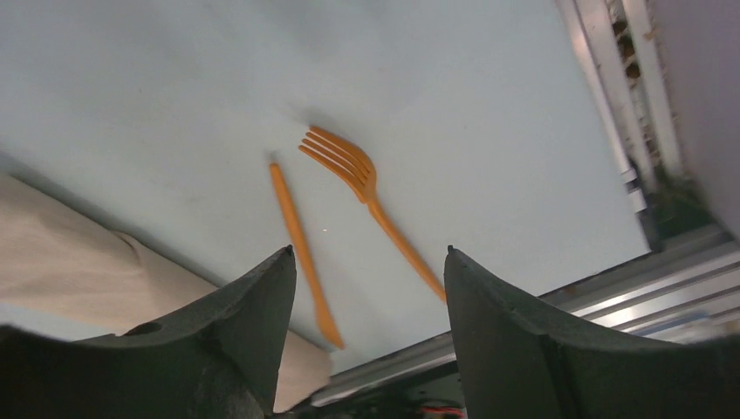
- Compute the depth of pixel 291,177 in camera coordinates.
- 8.3 inches
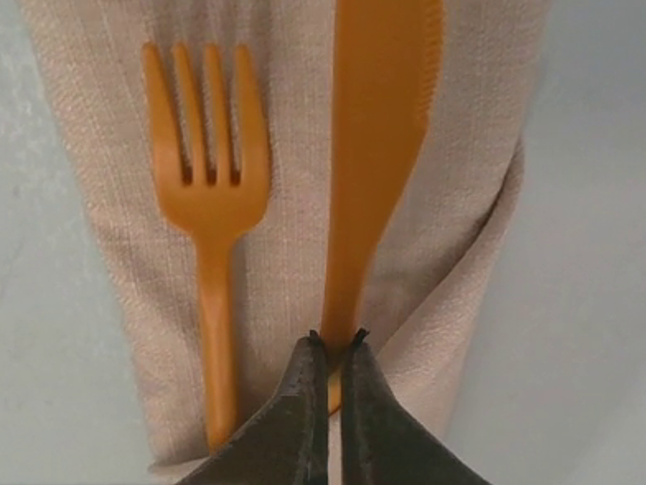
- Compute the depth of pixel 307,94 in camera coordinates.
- 5.1 inches
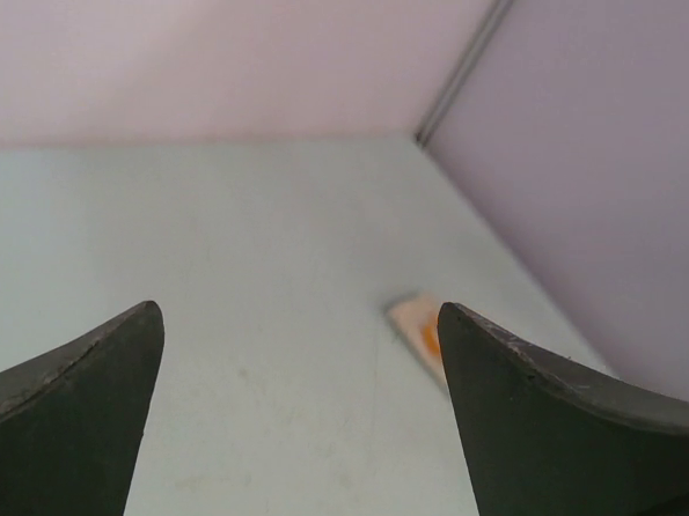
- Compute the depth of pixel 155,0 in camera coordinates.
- 24.8 inches
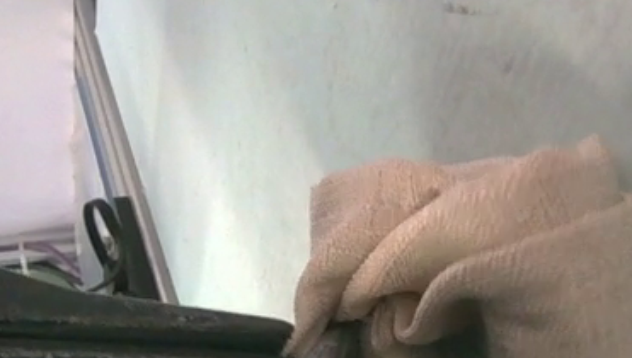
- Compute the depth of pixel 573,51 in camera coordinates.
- 4.7 inches
